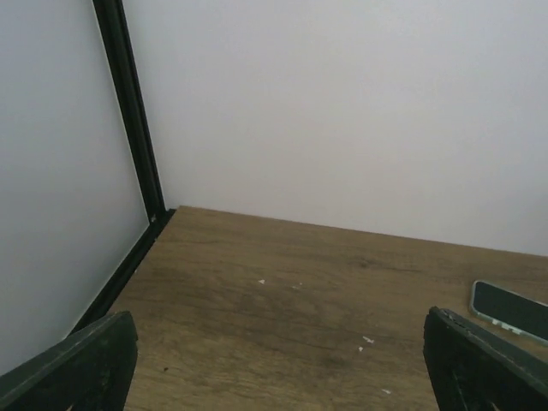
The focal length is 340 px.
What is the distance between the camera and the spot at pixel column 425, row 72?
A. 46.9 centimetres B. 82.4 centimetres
A
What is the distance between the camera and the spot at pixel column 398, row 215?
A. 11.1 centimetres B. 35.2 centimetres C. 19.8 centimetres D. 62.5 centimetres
D
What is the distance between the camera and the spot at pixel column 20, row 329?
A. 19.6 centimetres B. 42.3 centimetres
B
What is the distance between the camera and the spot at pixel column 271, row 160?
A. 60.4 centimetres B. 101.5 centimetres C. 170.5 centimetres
A
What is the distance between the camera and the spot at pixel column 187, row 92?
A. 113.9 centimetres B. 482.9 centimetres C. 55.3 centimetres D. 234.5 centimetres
C
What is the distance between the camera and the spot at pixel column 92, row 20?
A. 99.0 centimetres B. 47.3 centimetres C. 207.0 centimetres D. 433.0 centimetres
B
